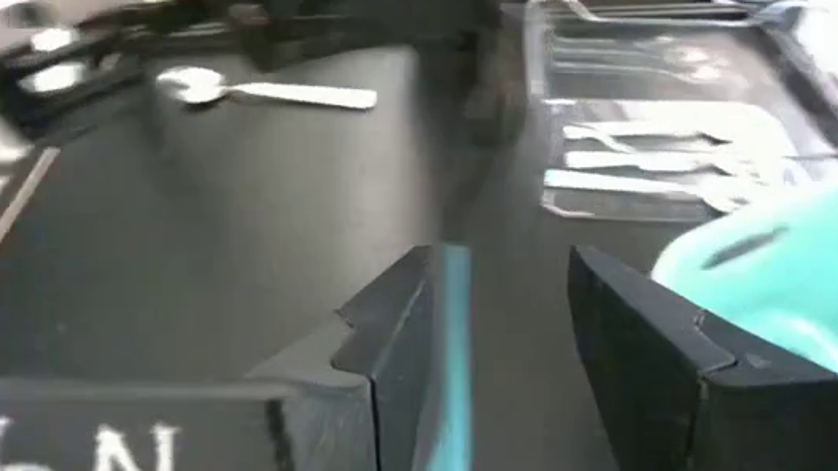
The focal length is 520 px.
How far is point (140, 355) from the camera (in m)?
0.332
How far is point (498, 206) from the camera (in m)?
0.416
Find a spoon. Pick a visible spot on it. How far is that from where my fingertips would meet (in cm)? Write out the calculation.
Where the fingertips would meet: pixel (514, 270), depth ~ 10.9 cm
Spoon: pixel (197, 86), depth ~ 50.6 cm
Ahead = object depth - fingertip depth = 50.6 - 10.9 = 39.7 cm
Right of the fingertips ~ -27.2 cm
Down from the fingertips ~ -11.2 cm
Distance = sqrt(ahead**2 + right**2 + down**2) = sqrt(39.7**2 + (-27.2)**2 + (-11.2)**2) = 49.4 cm
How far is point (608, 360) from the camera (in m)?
0.086
